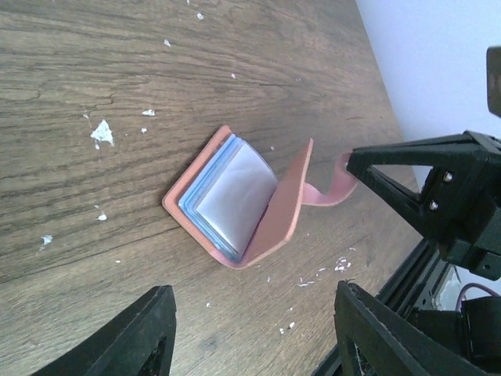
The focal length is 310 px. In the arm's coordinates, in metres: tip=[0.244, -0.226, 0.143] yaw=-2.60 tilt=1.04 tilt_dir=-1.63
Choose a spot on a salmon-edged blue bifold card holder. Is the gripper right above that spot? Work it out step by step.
Salmon-edged blue bifold card holder: pixel (228, 200)
Going straight down, the gripper lands at: (105, 304)
Gap right in the picture ≈ 0.082 m
Gap up in the picture ≈ 0.082 m
Picture right, in the arm's axes = (cos(yaw), sin(yaw)) = (cos(-2.60), sin(-2.60)) = (-0.857, -0.516)
Picture up, in the arm's axes = (-sin(yaw), cos(yaw)) = (0.516, -0.857)
Move = gap right × picture right + gap up × picture up = 0.082 × (-0.857, -0.516) + 0.082 × (0.516, -0.857) = (-0.028, -0.113) m
New position = tip + move = (0.244, -0.226) + (-0.028, -0.113) = (0.216, -0.339) m
Length of the move = √((-0.028)² + (-0.113)²) = 0.116 m
Lined up (within 0.02 m)? 0.116 ≥ 0.02, so no
